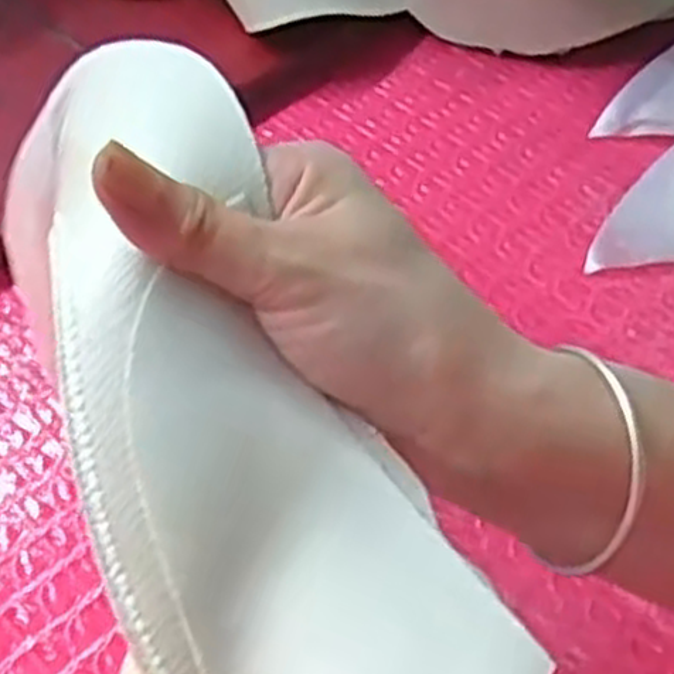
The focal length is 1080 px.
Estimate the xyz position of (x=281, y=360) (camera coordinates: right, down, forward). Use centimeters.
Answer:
(-1.3, 0.5, 25.5)

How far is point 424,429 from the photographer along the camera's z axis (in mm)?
258

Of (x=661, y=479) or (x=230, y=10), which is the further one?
(x=230, y=10)

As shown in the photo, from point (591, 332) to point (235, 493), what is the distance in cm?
24.7

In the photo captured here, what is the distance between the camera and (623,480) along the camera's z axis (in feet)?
0.887

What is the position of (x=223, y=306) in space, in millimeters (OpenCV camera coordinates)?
(-27, -7, 251)

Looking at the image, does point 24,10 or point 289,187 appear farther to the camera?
point 24,10

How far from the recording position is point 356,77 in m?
0.556

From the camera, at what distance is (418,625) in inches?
9.49

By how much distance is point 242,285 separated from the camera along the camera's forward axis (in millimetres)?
247

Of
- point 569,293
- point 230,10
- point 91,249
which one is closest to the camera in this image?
point 91,249

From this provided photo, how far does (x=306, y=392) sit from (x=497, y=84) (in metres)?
0.348

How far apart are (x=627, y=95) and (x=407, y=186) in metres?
0.117

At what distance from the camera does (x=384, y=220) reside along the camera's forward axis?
0.261m

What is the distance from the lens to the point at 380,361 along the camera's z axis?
250mm

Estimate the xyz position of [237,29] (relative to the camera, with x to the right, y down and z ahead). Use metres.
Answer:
(-0.050, -0.155, 0.535)

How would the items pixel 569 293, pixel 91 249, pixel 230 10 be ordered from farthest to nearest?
pixel 230 10 → pixel 569 293 → pixel 91 249

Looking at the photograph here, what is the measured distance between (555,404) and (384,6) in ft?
1.174

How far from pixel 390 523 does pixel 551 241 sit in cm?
26.3

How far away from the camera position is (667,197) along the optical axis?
49.2 centimetres

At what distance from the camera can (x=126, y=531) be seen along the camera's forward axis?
0.231m

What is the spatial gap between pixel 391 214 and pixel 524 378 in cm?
5.1

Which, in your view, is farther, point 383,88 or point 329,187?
point 383,88
